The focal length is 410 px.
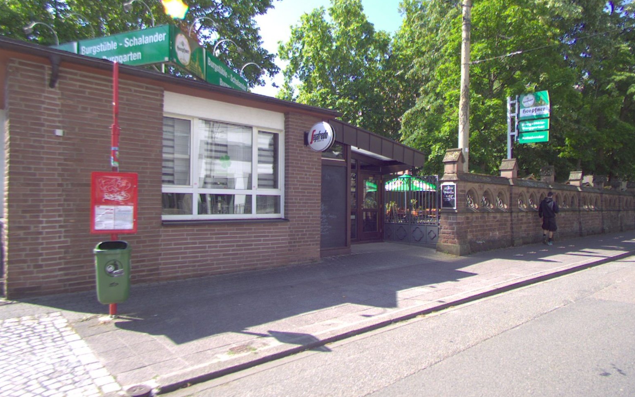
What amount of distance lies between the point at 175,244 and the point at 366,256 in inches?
184

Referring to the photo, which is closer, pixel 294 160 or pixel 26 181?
pixel 26 181

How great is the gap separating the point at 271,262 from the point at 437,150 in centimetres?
991

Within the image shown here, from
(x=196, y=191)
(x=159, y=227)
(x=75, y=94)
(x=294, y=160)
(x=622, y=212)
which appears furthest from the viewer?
(x=622, y=212)

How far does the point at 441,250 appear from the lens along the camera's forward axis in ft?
37.5

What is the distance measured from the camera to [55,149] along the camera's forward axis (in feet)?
19.7

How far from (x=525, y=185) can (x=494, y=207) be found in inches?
93.6

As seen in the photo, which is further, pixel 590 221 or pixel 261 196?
pixel 590 221

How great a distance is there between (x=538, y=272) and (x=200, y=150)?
295 inches

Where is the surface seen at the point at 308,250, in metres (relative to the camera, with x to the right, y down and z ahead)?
(-0.20, 1.14, 9.19)

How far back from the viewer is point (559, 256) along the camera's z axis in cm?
1127

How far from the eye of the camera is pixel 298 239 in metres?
8.97

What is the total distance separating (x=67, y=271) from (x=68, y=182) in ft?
4.19

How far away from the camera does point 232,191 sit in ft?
27.0

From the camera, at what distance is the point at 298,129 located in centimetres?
902

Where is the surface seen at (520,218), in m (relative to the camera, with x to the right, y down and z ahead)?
(6.87, 0.67, 13.71)

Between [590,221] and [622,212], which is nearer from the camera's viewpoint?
[590,221]

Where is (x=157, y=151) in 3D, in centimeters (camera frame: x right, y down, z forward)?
(-273, -78, 698)

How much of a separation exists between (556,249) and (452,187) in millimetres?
4568

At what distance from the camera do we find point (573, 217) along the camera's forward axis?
17189 mm

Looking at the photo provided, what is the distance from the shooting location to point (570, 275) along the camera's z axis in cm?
891

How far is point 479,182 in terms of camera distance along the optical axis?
12123mm

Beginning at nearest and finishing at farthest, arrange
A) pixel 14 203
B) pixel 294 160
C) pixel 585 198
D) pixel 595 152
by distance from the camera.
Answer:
pixel 14 203, pixel 294 160, pixel 585 198, pixel 595 152
